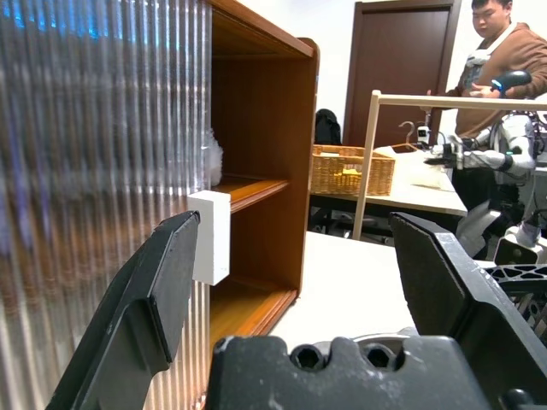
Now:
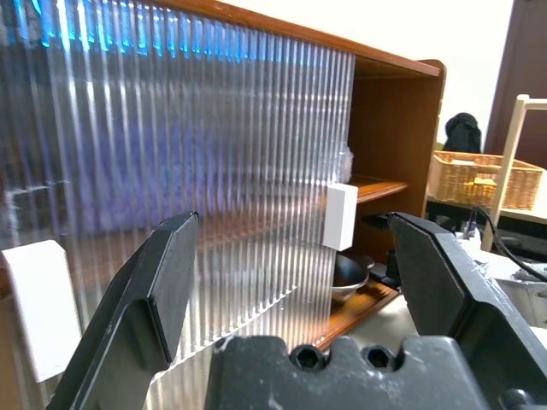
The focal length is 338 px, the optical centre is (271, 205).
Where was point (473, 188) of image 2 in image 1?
[341, 178]
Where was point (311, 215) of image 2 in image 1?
hidden
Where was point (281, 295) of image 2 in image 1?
hidden
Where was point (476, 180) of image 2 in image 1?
[343, 171]
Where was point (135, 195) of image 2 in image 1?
out of view
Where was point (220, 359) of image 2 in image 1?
on the gripper
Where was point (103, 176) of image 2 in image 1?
out of view
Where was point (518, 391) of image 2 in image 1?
on the gripper
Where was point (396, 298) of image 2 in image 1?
[287, 312]
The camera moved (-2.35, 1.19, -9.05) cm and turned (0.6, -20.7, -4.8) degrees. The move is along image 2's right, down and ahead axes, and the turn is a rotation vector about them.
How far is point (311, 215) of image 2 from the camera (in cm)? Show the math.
Same point in image 1: hidden, so can't triangulate
Estimated depth ≈ 34.4 cm
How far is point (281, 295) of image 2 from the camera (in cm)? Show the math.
Same point in image 1: hidden, so can't triangulate
Estimated depth ≈ 33.6 cm
